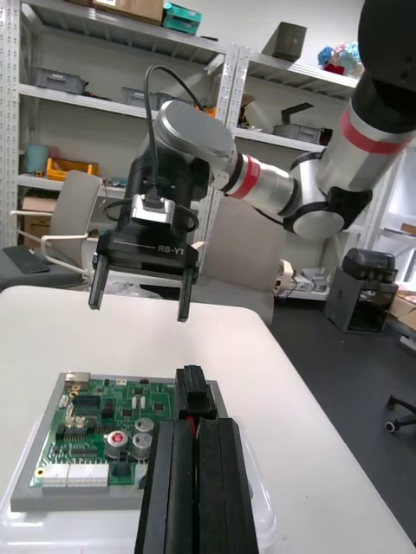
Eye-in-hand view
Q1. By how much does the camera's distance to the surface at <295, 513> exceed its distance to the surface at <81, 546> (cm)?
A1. 17.0 cm

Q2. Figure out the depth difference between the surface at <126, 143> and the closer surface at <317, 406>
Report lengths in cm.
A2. 198.0 cm

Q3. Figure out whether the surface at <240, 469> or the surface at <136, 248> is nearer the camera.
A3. the surface at <240, 469>

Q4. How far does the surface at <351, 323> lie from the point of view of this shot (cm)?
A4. 288.3 cm

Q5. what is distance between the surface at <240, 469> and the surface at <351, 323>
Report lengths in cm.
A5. 307.5 cm

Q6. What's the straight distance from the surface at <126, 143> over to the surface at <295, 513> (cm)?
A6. 270.3 cm

